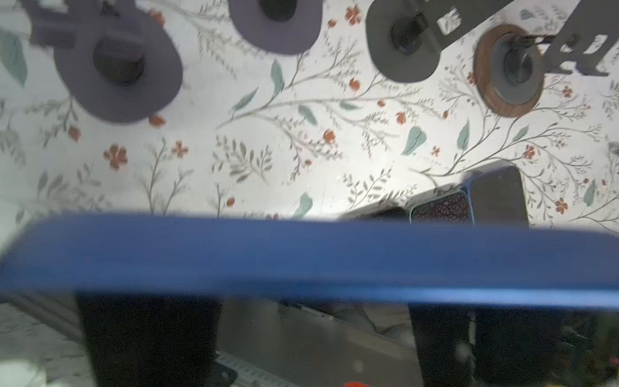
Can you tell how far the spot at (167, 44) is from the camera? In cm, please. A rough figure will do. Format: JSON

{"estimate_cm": 24}

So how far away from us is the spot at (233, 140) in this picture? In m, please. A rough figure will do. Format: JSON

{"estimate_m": 0.25}

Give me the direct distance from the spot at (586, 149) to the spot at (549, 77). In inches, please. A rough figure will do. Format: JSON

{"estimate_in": 4}

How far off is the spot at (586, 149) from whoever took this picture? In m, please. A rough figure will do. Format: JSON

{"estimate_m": 0.34}

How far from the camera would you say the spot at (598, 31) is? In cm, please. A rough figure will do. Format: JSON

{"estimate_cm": 23}

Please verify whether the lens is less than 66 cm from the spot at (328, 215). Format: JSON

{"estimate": true}

